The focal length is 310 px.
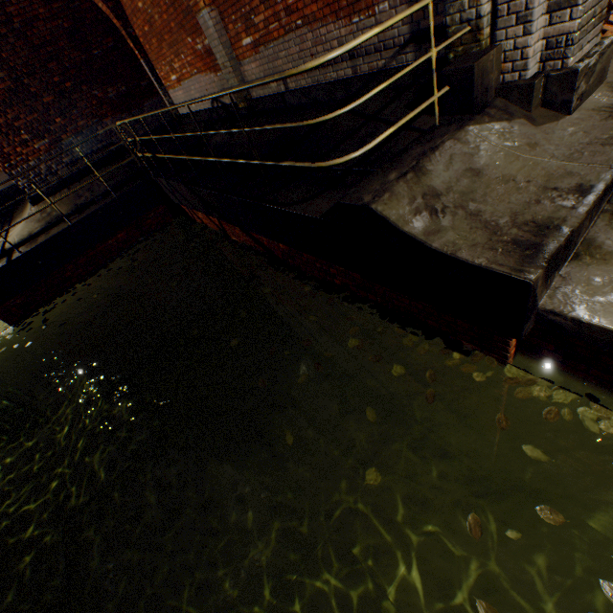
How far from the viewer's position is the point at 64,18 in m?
7.77

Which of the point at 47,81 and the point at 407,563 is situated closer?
the point at 407,563

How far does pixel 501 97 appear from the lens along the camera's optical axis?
128 inches

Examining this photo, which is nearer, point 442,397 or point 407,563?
point 442,397

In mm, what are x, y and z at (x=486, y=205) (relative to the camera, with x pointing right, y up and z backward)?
(1504, 846, -2566)

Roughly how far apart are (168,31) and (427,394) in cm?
969

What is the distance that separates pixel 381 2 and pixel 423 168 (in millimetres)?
2510

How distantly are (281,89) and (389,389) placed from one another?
604 centimetres

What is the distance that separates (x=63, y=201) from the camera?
8.62 metres

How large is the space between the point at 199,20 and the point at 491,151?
6.32 metres

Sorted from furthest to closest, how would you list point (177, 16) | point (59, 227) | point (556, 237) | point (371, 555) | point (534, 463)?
1. point (59, 227)
2. point (177, 16)
3. point (371, 555)
4. point (534, 463)
5. point (556, 237)

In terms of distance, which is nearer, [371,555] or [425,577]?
[425,577]

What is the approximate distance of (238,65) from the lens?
625cm

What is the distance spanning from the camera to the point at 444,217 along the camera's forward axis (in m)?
2.56

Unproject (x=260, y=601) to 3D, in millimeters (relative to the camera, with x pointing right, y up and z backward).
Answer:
(-819, -5212, -5406)

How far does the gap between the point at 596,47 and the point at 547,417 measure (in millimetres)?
3621

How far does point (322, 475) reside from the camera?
20.9 ft

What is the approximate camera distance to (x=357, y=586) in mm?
5105

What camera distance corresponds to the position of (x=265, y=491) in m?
6.74

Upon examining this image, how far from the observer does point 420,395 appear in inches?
190

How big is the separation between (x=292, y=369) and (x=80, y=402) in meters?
7.93

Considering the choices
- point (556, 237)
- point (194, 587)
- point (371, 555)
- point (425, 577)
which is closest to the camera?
point (556, 237)

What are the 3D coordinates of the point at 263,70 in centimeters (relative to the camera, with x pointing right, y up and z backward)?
(-81, 450, -584)
